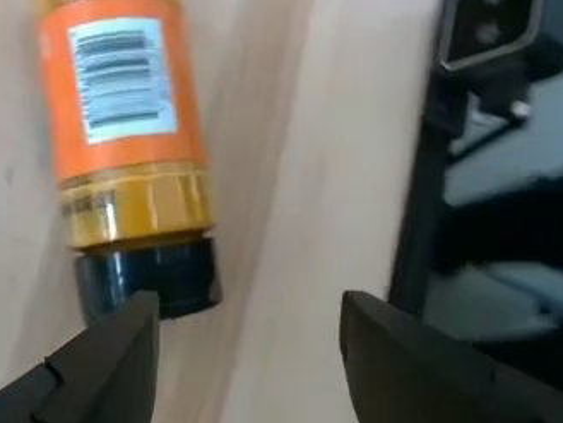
To reach the black cap at pixel [149, 274] from the image centre, should the gripper move towards or away from the image's left edge?
towards

Would tapping the orange bottle at pixel [122, 91] from the right move it closer to the middle of the image?
no

